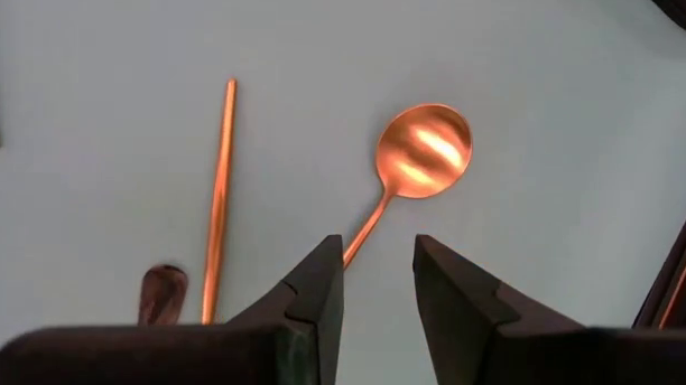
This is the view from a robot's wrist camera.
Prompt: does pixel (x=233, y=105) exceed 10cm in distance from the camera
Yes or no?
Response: Yes.

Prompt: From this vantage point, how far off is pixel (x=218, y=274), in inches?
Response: 7in.

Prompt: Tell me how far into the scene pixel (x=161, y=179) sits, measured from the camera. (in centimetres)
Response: 17cm.

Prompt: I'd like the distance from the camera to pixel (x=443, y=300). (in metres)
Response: 0.08m.

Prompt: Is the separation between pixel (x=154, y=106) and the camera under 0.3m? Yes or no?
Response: Yes.

